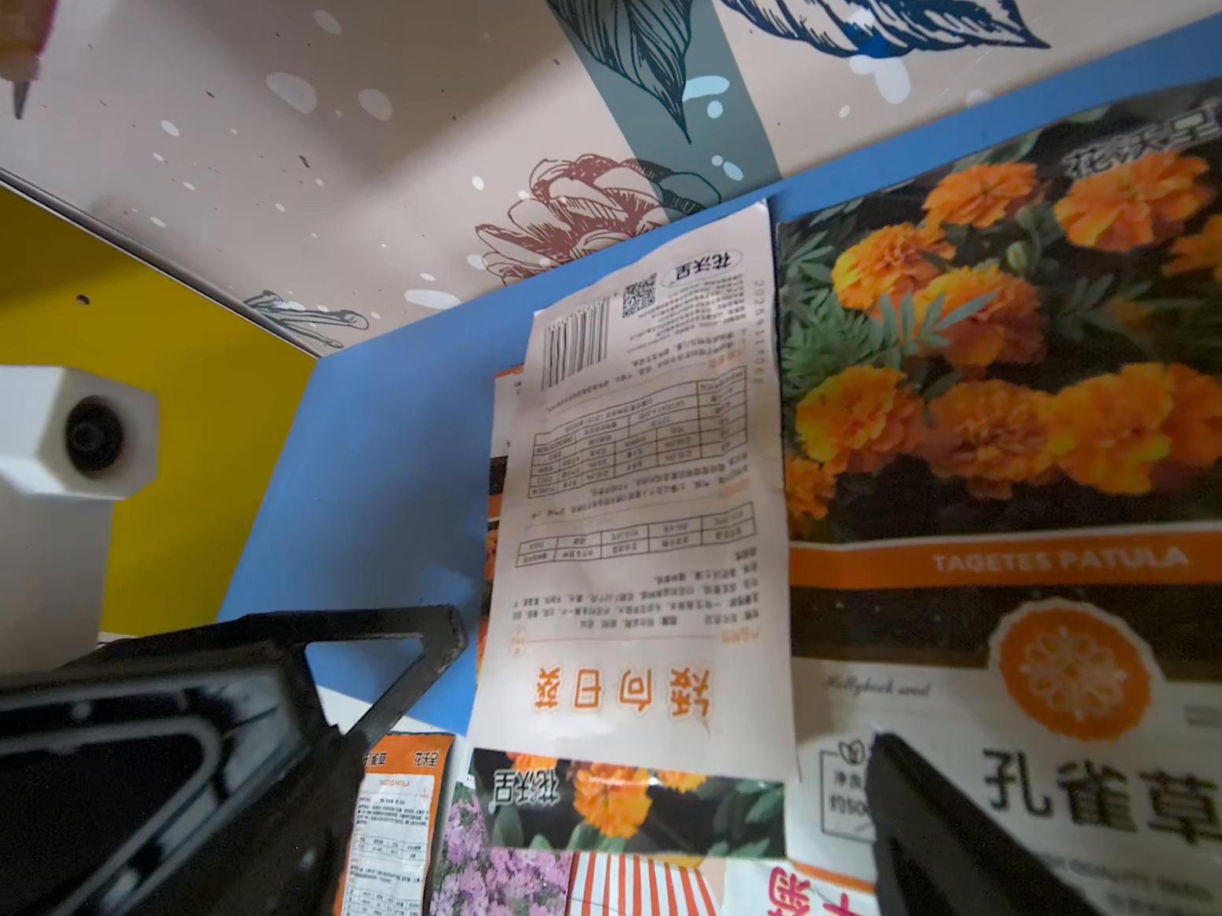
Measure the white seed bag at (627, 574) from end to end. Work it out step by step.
Physical size ≈ 17.1 cm
Opposite edges: (621, 269), (631, 765)
Apparent size = sqrt((631 - 621)^2 + (765 - 269)^2) = 496 px
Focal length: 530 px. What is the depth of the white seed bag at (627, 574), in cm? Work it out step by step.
Depth = focal length * physical size / apparent size = 530 * 17.1 / 496 = 18.3 cm
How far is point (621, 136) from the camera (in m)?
0.368
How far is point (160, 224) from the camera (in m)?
0.530
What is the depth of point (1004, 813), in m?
0.103
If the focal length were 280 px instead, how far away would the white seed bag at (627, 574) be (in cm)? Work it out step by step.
Depth = focal length * physical size / apparent size = 280 * 17.1 / 496 = 9.7 cm
